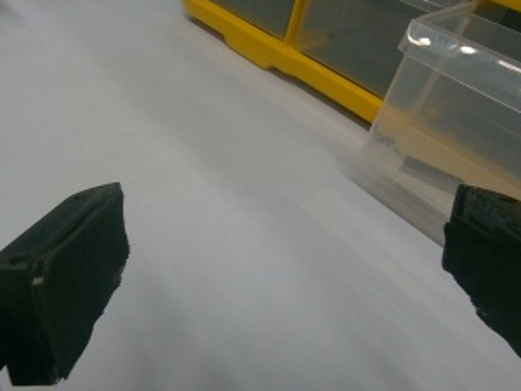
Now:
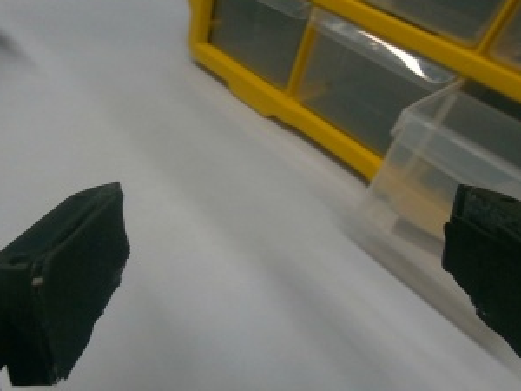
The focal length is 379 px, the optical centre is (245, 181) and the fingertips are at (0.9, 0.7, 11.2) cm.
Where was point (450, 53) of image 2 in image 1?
out of view
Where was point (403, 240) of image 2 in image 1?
[412, 177]
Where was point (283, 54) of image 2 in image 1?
[281, 9]
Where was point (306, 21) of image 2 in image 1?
out of view
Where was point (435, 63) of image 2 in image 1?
out of view
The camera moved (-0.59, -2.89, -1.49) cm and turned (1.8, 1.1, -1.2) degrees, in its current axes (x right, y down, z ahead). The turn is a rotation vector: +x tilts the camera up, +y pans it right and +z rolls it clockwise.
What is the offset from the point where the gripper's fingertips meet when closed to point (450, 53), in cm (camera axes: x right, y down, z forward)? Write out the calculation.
Same point in image 1: out of view, so can't triangulate
Depth by eye: about 23.2 cm
Right of the camera: about 12.7 cm
Down from the camera: about -8.0 cm
Offset = (right, down, depth) - fingertips = (12.7, -8.0, 23.2) - (0.9, 0.7, 11.2) = (11.8, -8.7, 12.0) cm
Between the fingers? no
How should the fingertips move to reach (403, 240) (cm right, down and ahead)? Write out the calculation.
Same point in image 1: (412, 177)
Lens distortion: small
Without the rotation = (412, 177) rotated by (-1.8, -1.1, 1.2) degrees = (403, 192)
Parallax in y = 192 - 240 = -48 px
Pixels from centre = 192 - 181 = 11 px
Depth = (focal length * move down - pixels from centre * move ahead) / parallax = (379 * (-2.89) - 11 * (-1.49)) / (-48) = (-1095.31 - (-16.39)) / (-48) = -1078.92 / (-48) = 22.5 cm
Right of the camera = (x - centre x) * depth / focal length = (403 - 245) * 22.5 / 379 = 9.4 cm
Down from the camera = (y - centre y) * depth / focal length = (240 - 181) * 22.5 / 379 = 3.5 cm
Offset = (right, down, depth) - fingertips = (9.4, 3.5, 22.5) - (0.9, 0.7, 11.2) = (8.5, 2.8, 11.3) cm
Between the fingers? no
